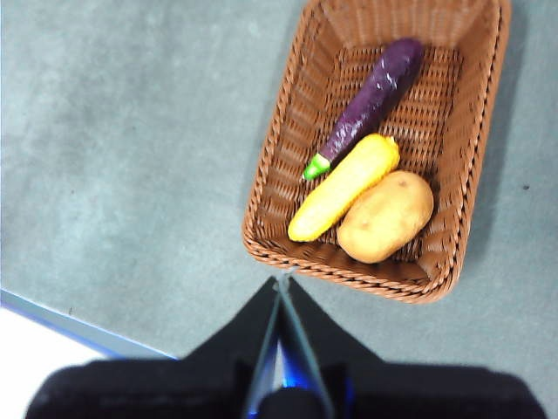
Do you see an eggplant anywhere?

yes

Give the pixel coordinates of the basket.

x=270, y=188

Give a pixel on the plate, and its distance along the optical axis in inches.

plate not visible

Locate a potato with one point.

x=385, y=216

